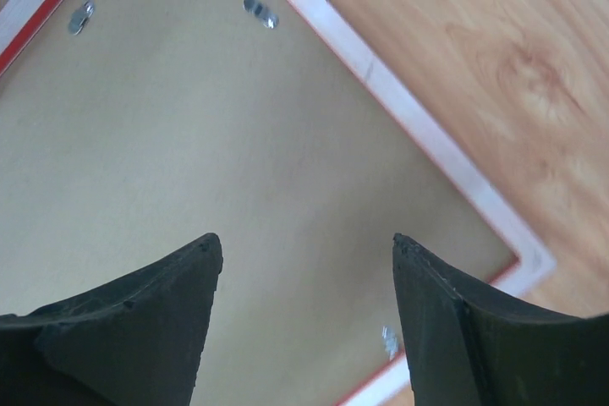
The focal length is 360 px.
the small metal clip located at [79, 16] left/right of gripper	left
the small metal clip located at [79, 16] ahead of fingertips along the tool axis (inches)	5.8
